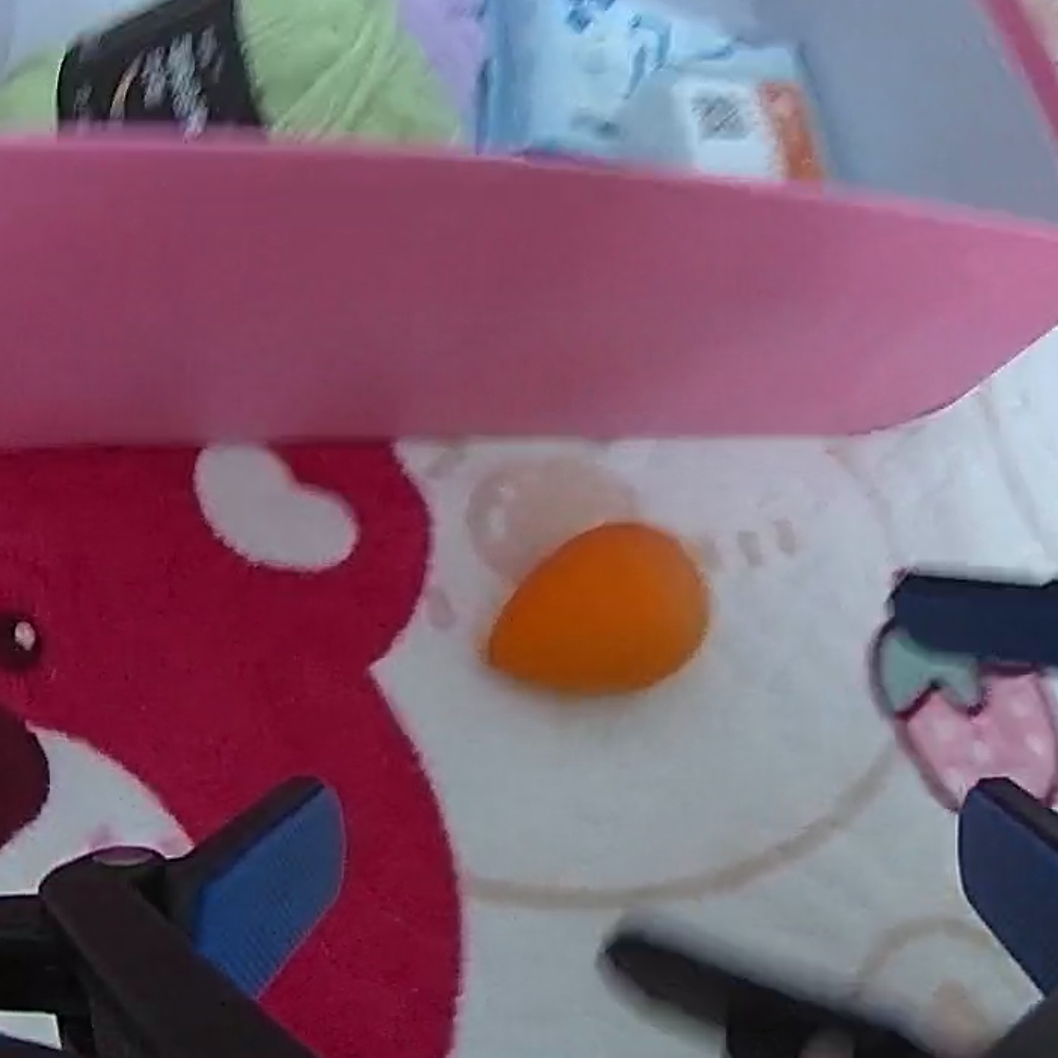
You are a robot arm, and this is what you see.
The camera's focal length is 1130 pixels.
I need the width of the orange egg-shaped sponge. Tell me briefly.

In reality, the orange egg-shaped sponge is 4.9 centimetres wide.

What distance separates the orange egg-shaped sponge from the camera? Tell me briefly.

From where the picture was taken, the orange egg-shaped sponge is about 25.6 centimetres away.

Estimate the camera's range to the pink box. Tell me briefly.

The range from the camera to the pink box is 18.8 centimetres.

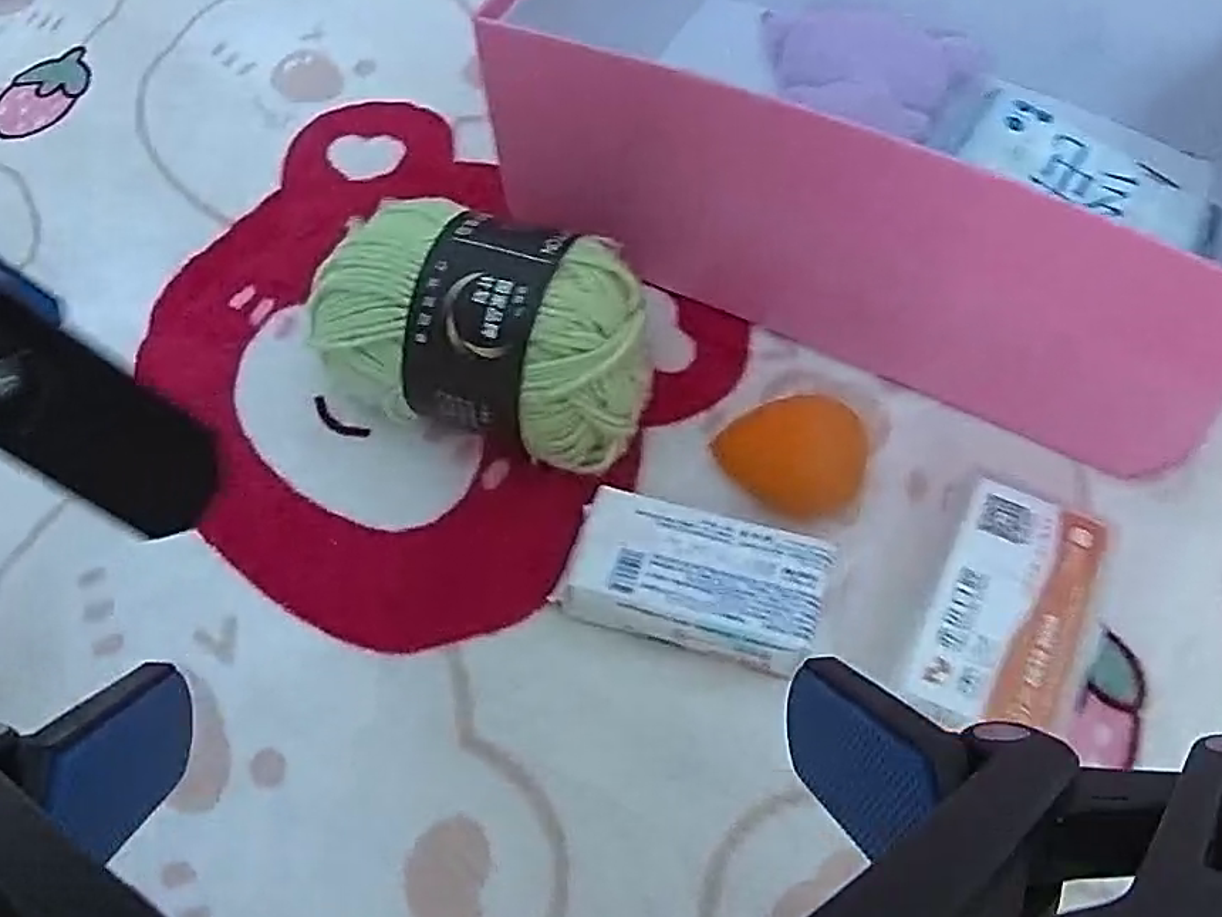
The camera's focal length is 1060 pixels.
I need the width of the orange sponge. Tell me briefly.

In reality, the orange sponge is 4.5 centimetres wide.

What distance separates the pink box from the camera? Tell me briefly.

From where the picture was taken, the pink box is about 34.1 centimetres away.

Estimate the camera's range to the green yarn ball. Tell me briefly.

The range from the camera to the green yarn ball is 32.6 centimetres.

